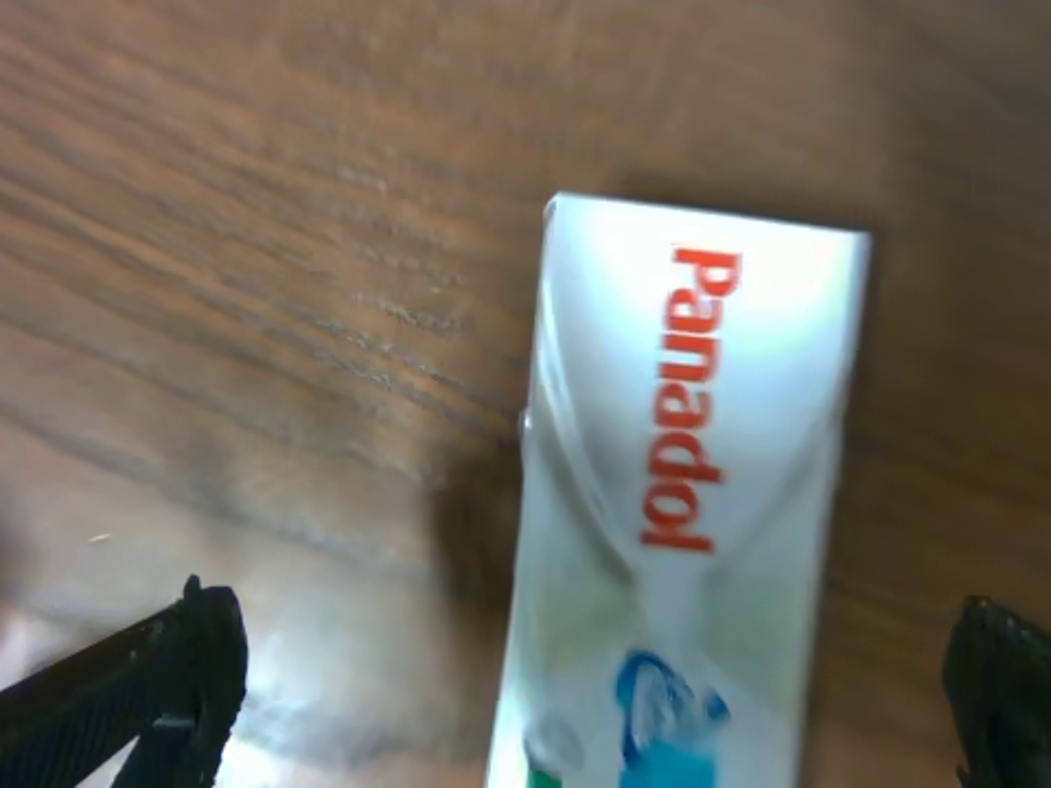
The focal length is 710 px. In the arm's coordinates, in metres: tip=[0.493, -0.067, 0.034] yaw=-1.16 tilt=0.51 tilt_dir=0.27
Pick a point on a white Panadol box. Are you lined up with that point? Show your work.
White Panadol box: pixel (677, 504)
Going straight down, the gripper lands at: (584, 622)
Gap right in the image ≈ 0.014 m
Gap up in the image ≈ 0.018 m
Image right, in the arm's axes = (cos(yaw), sin(yaw)) = (cos(-1.16), sin(-1.16)) = (0.399, -0.917)
Image up, in the arm's axes = (-sin(yaw), cos(yaw)) = (0.917, 0.399)
Move = gap right · image right + gap up · image up = 0.014 · (0.399, -0.917) + 0.018 · (0.917, 0.399) = (0.022, -0.006) m
New position = tip + move = (0.493, -0.067) + (0.022, -0.006) = (0.515, -0.073) m
Distance to move = √(0.022² + (-0.006)²) = 0.023 m
Lined up (within 0.02 m)? 0.023 ≥ 0.02, so no
